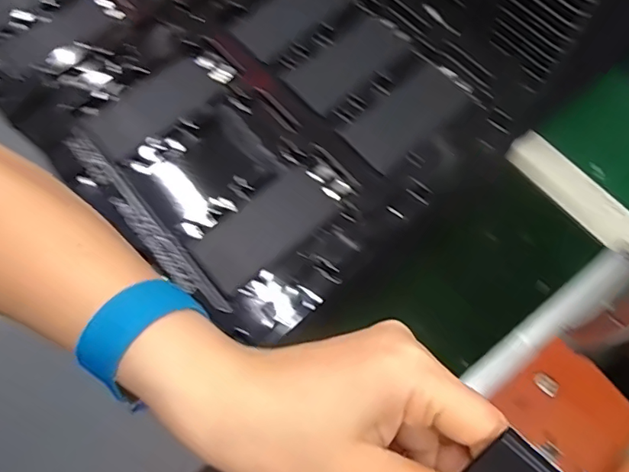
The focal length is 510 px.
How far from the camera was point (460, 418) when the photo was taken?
0.182m

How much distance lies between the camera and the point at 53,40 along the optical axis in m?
0.421

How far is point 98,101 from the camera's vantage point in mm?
352

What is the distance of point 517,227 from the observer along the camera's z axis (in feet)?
1.310

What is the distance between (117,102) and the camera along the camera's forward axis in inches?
13.88

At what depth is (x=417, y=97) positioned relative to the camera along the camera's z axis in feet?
1.077

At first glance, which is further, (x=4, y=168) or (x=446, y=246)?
(x=446, y=246)

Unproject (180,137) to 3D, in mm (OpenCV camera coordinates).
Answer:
(-87, -67, 345)

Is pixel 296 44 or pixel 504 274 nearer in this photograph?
pixel 296 44

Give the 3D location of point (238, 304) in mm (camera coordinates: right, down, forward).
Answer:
(-41, 37, 291)

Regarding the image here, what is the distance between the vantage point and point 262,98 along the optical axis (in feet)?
1.105

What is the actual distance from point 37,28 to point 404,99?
0.314m

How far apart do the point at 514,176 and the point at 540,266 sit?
2.96 inches

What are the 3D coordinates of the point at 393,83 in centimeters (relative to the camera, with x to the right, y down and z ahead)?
(5.5, -10.4, 33.6)

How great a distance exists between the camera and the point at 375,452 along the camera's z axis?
0.183 metres

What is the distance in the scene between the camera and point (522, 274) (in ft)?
1.310

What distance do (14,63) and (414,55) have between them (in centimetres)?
30.8

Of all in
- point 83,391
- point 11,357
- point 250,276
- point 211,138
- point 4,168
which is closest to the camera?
point 4,168

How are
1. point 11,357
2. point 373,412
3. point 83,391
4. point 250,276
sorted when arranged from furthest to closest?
point 83,391 → point 11,357 → point 250,276 → point 373,412

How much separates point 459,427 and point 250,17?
12.14 inches

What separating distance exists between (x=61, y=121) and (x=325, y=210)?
18.5 cm

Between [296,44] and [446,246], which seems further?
[446,246]

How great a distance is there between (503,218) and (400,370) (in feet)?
0.849
